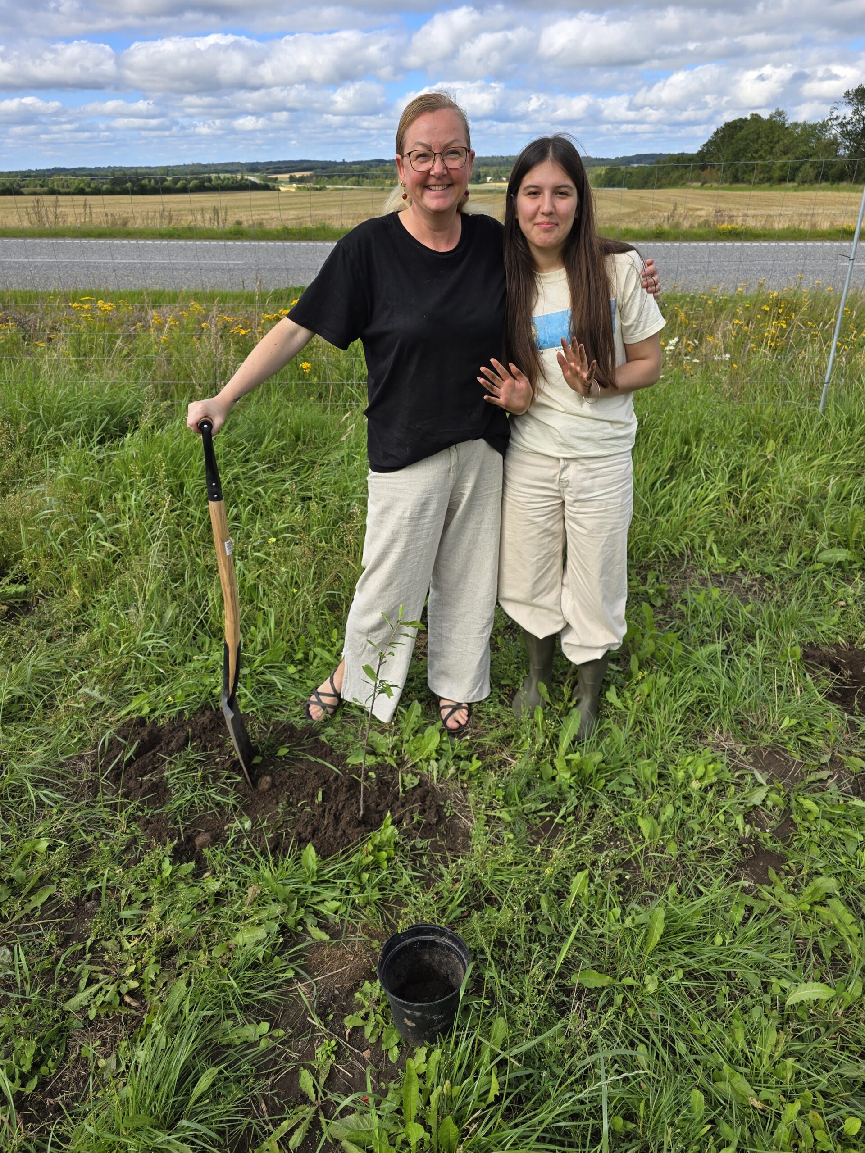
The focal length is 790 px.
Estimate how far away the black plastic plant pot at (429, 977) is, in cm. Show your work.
Endpoints: (419, 924), (419, 1045)
Actual size ≈ 29.9 cm
Size in the image = 1045 - 924 = 121 px
Distance from the camera = focal length · actual size / size in the image = 790 · 29.9 / 121 = 195.2 cm
